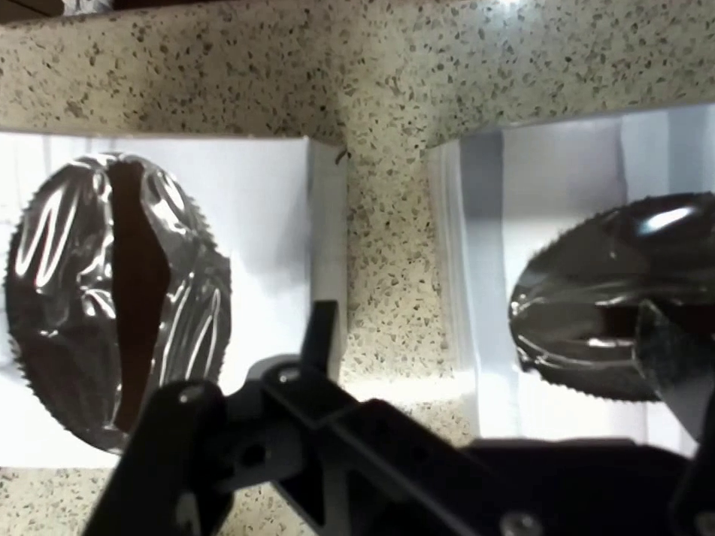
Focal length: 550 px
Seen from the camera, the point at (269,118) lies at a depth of 287 mm.
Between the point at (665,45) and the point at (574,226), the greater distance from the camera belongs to the point at (665,45).
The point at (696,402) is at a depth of 126 mm.
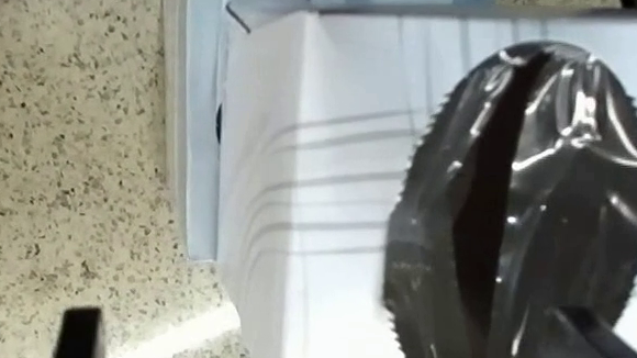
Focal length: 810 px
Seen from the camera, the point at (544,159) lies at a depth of 219 mm.
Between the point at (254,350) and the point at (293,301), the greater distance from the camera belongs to the point at (254,350).
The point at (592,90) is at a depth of 216 mm.
